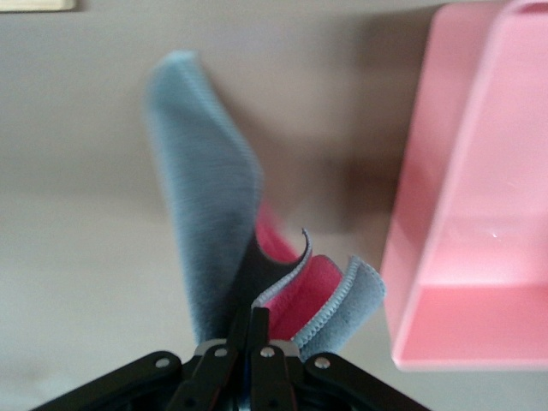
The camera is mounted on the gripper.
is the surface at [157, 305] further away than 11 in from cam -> yes
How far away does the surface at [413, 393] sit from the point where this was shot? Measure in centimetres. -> It's 56.6 cm away.
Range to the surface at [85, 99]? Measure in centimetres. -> It's 28.1 cm away.
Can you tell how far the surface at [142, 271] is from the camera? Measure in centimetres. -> Its depth is about 39.8 cm.
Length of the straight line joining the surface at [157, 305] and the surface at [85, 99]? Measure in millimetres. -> Estimated: 268 mm.
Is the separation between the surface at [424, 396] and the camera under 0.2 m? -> no
